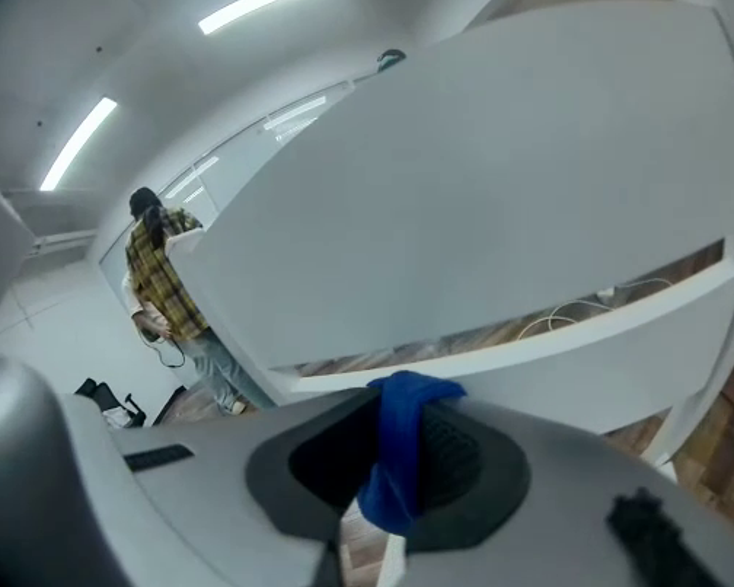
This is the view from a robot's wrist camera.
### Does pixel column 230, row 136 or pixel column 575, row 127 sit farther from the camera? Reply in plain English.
Comparing pixel column 575, row 127 and pixel column 230, row 136, the more distant object is pixel column 230, row 136.

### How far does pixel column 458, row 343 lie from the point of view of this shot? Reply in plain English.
The distance between the lens and pixel column 458, row 343 is 3.5 ft.

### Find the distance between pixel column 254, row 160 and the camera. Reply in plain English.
From the viewpoint of this photo, pixel column 254, row 160 is 7.4 ft away.

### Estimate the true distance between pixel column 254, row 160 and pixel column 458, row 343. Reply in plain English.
The distance separating pixel column 254, row 160 and pixel column 458, row 343 is roughly 9.4 ft.

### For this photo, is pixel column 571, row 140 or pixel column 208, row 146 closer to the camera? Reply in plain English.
Between pixel column 208, row 146 and pixel column 571, row 140, the nearer to the camera turns out to be pixel column 571, row 140.

